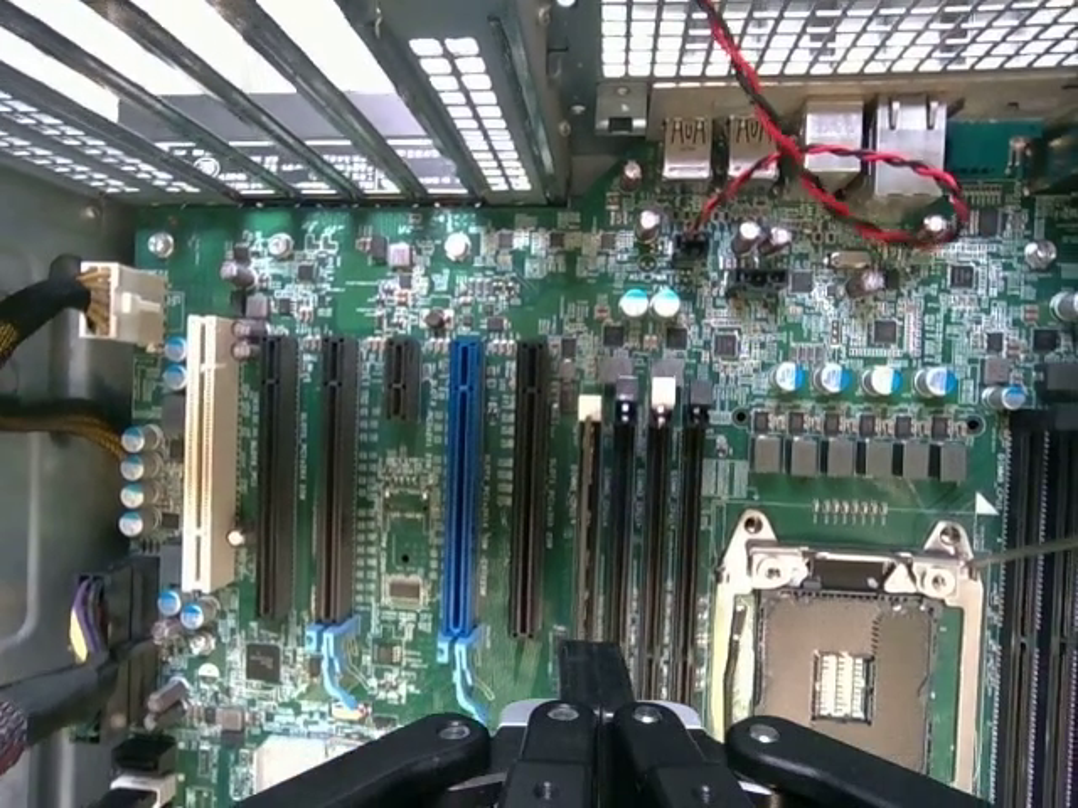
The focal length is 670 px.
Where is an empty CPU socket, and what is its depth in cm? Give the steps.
Pixel: (843, 665)
Endpoints: (715, 639), (980, 656)
Apparent span = √((980 − 715)² + (656 − 639)²) = 266 px
Actual span ≈ 7.7 cm
Depth = focal length × actual span ÷ apparent span = 670 × 7.7 ÷ 266 = 19.4 cm
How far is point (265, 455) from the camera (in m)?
0.21
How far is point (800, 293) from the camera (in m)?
0.20
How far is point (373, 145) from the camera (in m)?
0.16
